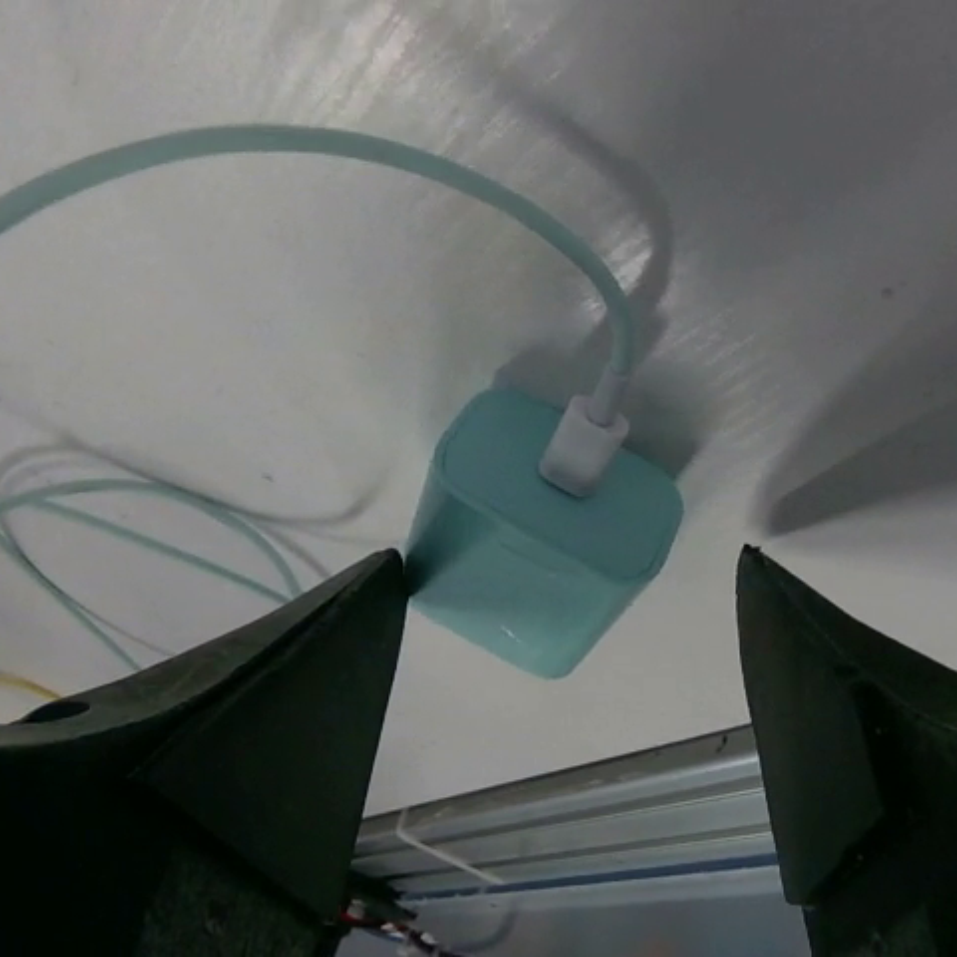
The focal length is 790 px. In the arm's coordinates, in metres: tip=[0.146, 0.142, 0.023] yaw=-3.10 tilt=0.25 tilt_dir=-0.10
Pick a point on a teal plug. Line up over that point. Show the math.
Teal plug: pixel (525, 567)
Spot straight below the gripper: (568, 571)
Offset right in the image ≈ -0.002 m
Offset up in the image ≈ 0.017 m
Image right, in the arm's axes = (cos(yaw), sin(yaw)) = (cos(-3.10), sin(-3.10)) = (-0.999, -0.042)
Image up, in the arm's axes = (-sin(yaw), cos(yaw)) = (0.042, -0.999)
Move = offset right × image right + offset up × image up = -0.002 × (-0.999, -0.042) + 0.017 × (0.042, -0.999) = (0.003, -0.017) m
Goal = tip + move = (0.146, 0.142) + (0.003, -0.017) = (0.149, 0.125) m
Length of the move = √(0.003² + (-0.017)²) = 0.017 m
Lined up before moving (within 0.02 m)? 0.017 < 0.02, so yes
